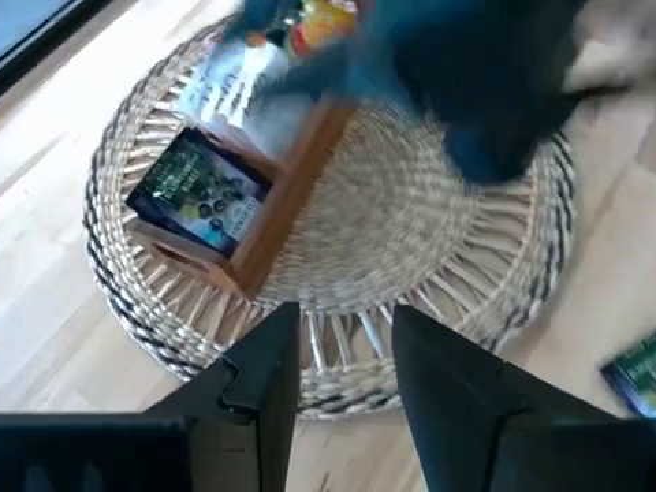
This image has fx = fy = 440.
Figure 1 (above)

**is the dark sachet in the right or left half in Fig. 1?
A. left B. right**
A

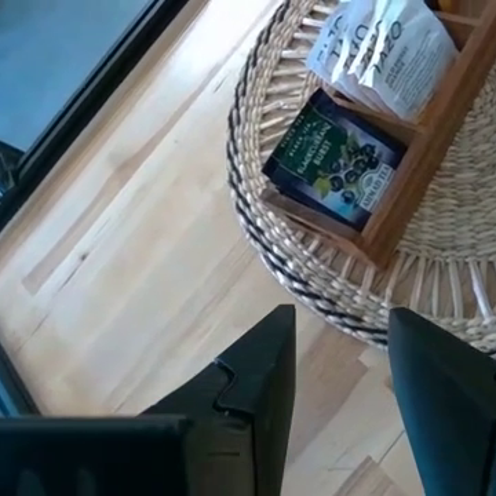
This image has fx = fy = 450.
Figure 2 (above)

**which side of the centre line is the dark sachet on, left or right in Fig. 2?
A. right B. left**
A

